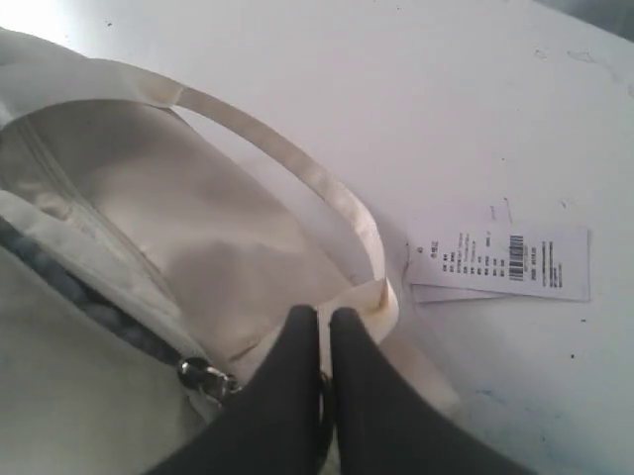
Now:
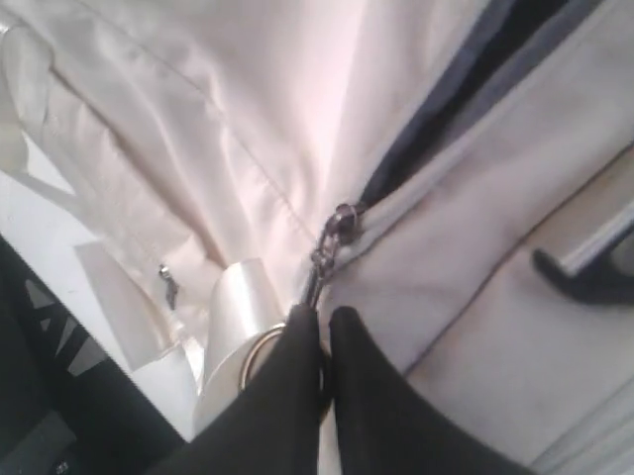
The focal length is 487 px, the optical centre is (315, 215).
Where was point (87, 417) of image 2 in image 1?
out of view
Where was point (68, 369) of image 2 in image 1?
out of view
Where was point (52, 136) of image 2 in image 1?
out of view
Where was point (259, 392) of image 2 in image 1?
on the gripper
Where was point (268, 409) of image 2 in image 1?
on the gripper
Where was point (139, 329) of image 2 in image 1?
out of view
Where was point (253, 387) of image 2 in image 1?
on the gripper
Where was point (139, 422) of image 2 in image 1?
out of view
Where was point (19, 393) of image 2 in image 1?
out of view
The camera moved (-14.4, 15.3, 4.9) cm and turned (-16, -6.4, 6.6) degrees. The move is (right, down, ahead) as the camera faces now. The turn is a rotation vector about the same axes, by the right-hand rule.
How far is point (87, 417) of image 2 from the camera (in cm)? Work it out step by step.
In image 1: out of view, so can't triangulate
Depth ≈ 51.9 cm
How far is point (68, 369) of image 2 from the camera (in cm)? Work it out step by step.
In image 1: out of view, so can't triangulate
Depth ≈ 52.7 cm
